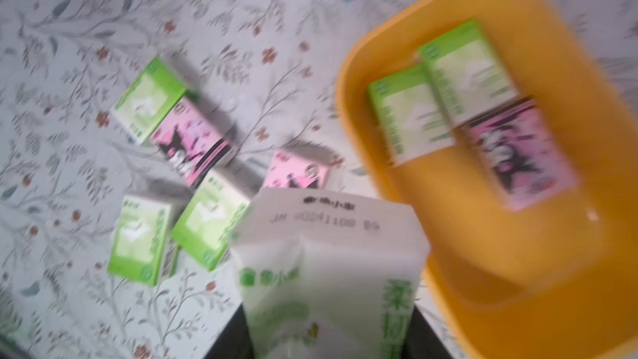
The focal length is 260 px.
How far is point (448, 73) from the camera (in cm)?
22.4
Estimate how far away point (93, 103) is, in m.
0.31
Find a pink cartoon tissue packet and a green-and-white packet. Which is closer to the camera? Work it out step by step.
Pink cartoon tissue packet: pixel (294, 171), depth ≈ 23.7 cm
Green-and-white packet: pixel (330, 253), depth ≈ 5.9 cm
Depths: 5.9 < 23.7
Closer: green-and-white packet
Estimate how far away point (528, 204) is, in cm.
20.4
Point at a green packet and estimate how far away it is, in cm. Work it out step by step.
Location: (469, 78)
Edges: (445, 33), (486, 111)
Apparent size = sqrt((486 - 445)^2 + (111 - 33)^2) = 88 px
True size ≈ 7.3 cm
Depth = focal length * true size / apparent size = 260 * 7.3 / 88 = 21.6 cm
